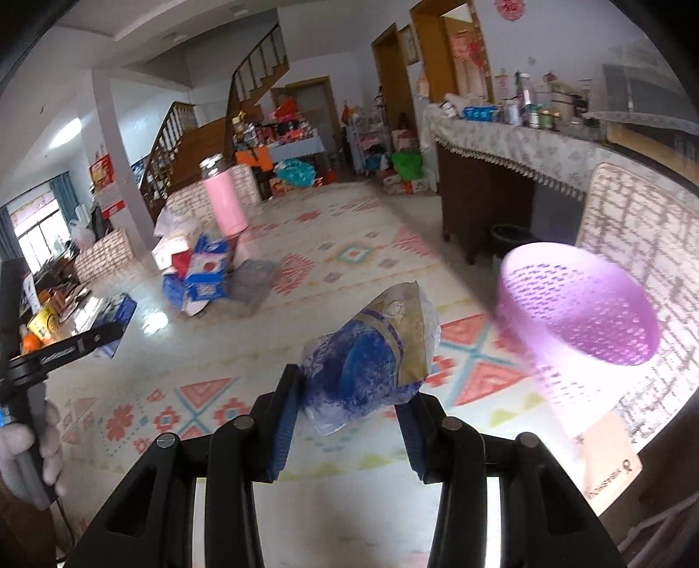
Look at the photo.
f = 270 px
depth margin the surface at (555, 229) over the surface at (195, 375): 0.988 m
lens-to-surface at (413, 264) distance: 0.318 m
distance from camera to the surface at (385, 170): 3.304 m
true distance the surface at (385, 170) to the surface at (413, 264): 3.485 m
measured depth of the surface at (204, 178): 0.474 m
